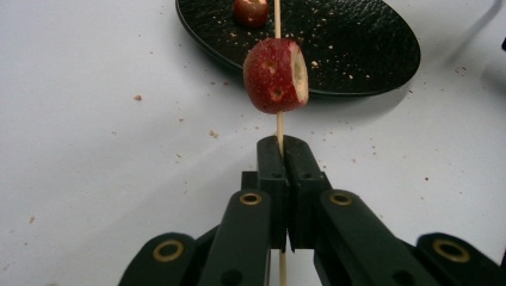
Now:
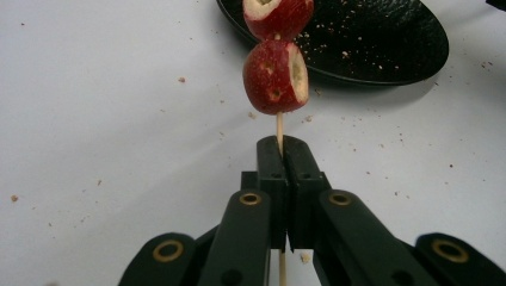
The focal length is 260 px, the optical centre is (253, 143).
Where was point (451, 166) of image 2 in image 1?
[427, 179]
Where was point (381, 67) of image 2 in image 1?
[351, 77]
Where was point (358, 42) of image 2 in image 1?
[329, 51]
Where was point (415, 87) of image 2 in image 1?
[389, 96]
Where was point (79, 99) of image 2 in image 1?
[18, 124]
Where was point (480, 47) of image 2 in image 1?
[453, 52]
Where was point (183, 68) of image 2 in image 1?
[143, 84]
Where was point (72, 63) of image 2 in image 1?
[13, 84]
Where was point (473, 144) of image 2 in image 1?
[448, 154]
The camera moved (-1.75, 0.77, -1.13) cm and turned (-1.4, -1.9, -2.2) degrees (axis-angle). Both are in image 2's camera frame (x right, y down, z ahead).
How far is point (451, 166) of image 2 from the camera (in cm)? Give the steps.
Match in image 1: (427, 179)
Lens distortion: small
Corrected for the turn = (427, 179) rotated by (1.4, 1.9, 2.2) degrees = (438, 180)
Parallax in y = 180 - 166 = 14 px
Pixels from centre = 180 - 143 = 37 px
Depth = (focal length * move down - pixels from centre * move ahead) / parallax = (260 * 0.77 - 37 * (-1.13)) / 14 = (200.2 - (-41.81)) / 14 = 242.01 / 14 = 17.3 cm
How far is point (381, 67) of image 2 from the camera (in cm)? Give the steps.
Match in image 1: (351, 77)
Lens distortion: small
Corrected for the turn = (351, 77) rotated by (1.4, 1.9, 2.2) degrees = (364, 73)
Parallax in x = 364 - 381 = -17 px
Pixels from centre = 364 - 253 = 111 px
Depth = (focal length * move right - pixels from centre * move ahead) / parallax = (260 * (-1.75) - 111 * (-1.13)) / (-17) = (-455 - (-125.43)) / (-17) = -329.57 / (-17) = 19.4 cm
